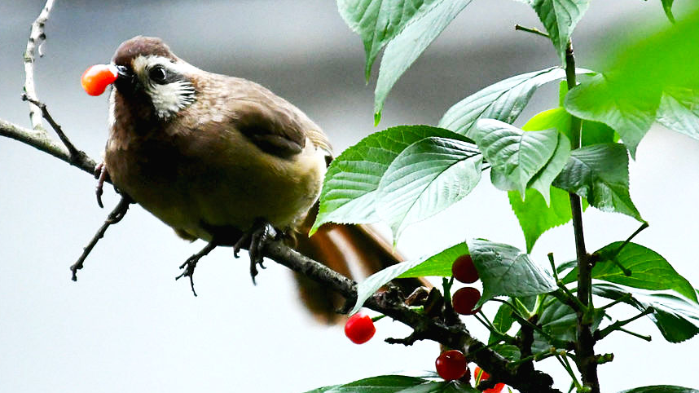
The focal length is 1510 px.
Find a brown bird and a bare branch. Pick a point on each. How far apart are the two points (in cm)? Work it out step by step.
Brown bird: pixel (227, 165), depth ≈ 75.4 cm
Bare branch: pixel (38, 52), depth ≈ 71.3 cm
Difference across the image ≈ 10.3 cm
Depth difference = 75.4 − 71.3 = 4.1 cm
Total distance = √(difference across the image² + depth difference²) = √(10.3² + 4.1²) = 11.1 cm
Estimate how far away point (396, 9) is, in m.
0.510
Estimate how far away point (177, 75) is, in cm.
78.3
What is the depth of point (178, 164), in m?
0.752
